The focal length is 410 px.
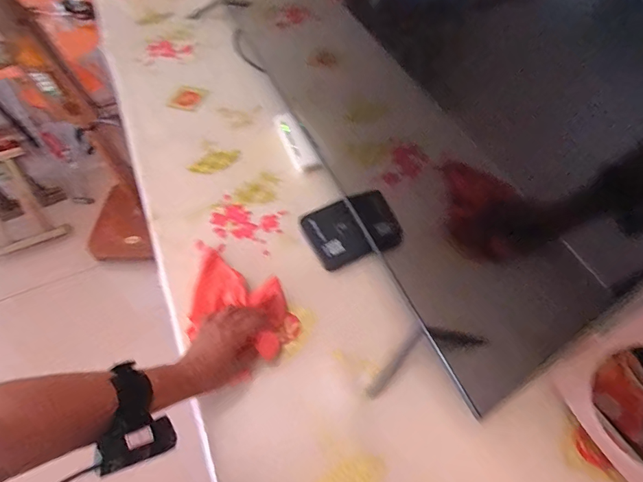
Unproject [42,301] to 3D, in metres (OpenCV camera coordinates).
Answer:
(-1.059, 0.230, 1.637)

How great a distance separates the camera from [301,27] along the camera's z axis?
42.45 inches

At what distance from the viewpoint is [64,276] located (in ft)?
5.36

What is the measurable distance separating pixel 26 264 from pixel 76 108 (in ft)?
2.42

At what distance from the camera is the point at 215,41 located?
102.7 cm

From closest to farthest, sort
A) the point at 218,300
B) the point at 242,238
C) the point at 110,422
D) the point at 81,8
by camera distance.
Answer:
the point at 110,422 → the point at 218,300 → the point at 242,238 → the point at 81,8

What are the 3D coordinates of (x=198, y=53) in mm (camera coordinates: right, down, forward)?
(-293, -450, 1018)

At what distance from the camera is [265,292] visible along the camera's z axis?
0.57 m

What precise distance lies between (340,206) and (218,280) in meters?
0.23

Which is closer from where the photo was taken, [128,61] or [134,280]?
[128,61]

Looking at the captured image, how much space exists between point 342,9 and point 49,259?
1.41 metres

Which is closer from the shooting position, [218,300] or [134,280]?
[218,300]

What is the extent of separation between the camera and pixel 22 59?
3.433ft

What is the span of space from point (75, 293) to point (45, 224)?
0.42m

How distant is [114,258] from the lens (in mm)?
1631

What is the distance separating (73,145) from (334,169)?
1.56 meters

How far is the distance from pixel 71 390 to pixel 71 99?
3.703 feet

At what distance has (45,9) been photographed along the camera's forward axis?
4.819 ft

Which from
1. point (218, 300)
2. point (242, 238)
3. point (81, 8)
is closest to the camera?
point (218, 300)

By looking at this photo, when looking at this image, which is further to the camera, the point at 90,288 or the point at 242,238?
the point at 90,288

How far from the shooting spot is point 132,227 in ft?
5.21

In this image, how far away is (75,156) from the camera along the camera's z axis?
6.053ft

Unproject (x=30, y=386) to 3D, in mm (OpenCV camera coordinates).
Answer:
(-257, 129, 380)
